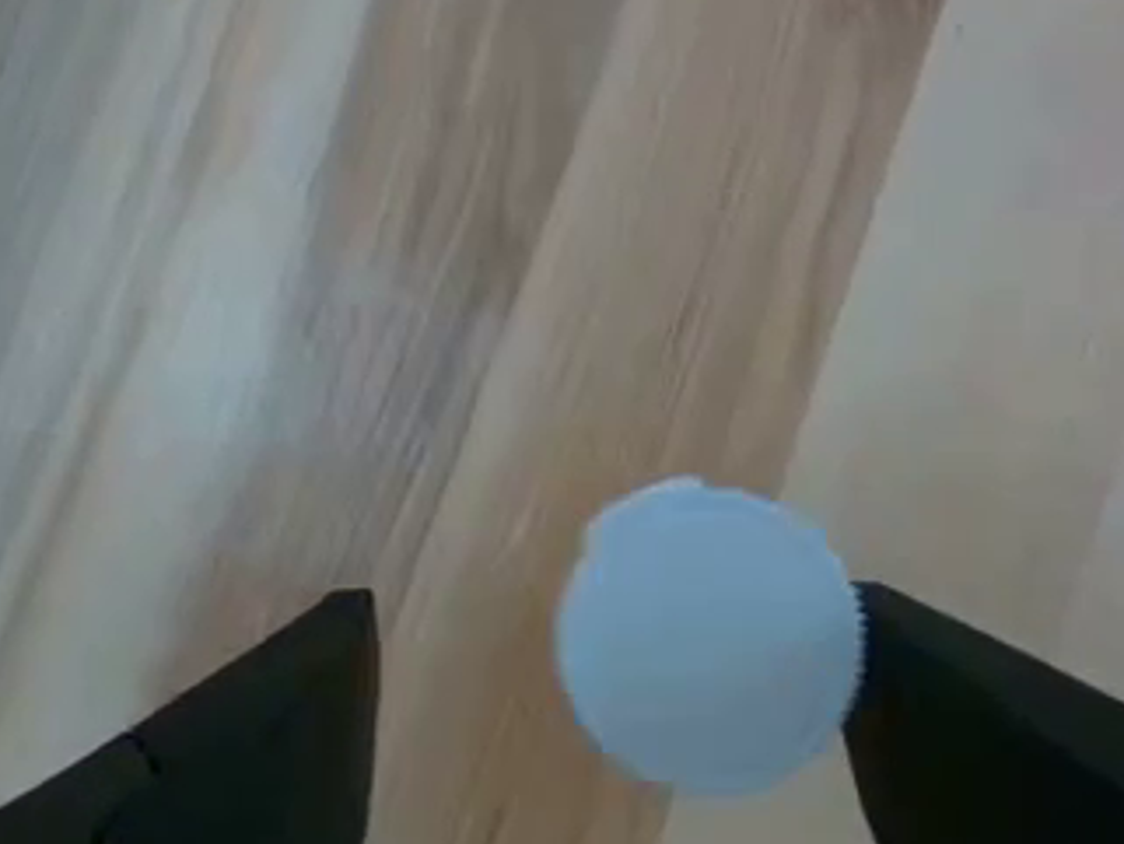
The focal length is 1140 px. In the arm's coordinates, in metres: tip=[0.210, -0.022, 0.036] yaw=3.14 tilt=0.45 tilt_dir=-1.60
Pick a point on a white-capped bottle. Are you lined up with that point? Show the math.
White-capped bottle: pixel (709, 635)
Going straight down, the gripper lands at: (606, 639)
Offset right in the image ~ 0.008 m
Offset up in the image ~ 0.001 m
Image right, in the arm's axes = (cos(yaw), sin(yaw)) = (cos(3.14), sin(3.14)) = (-1.000, 0.002)
Image up, in the arm's axes = (-sin(yaw), cos(yaw)) = (-0.002, -1.000)
Move = offset right * image right + offset up * image up = 0.008 * (-1.000, 0.002) + 0.001 * (-0.002, -1.000) = (-0.008, -0.001) m
Target = tip + move = (0.210, -0.022) + (-0.008, -0.001) = (0.202, -0.023) m
Length of the move = sqrt((-0.008)**2 + (-0.001)**2) = 0.008 m
Lined up (within 0.02 m)? 0.008 < 0.02, so yes
